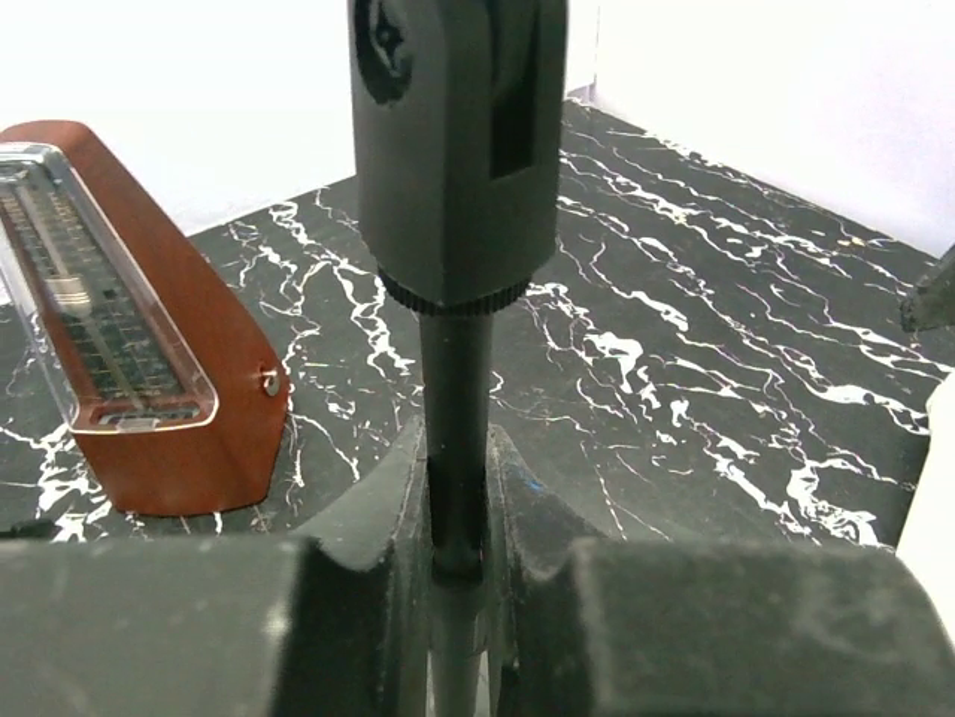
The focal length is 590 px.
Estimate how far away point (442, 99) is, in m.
0.06
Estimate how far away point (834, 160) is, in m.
0.51
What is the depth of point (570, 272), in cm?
46.5
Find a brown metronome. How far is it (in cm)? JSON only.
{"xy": [167, 380], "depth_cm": 29.2}
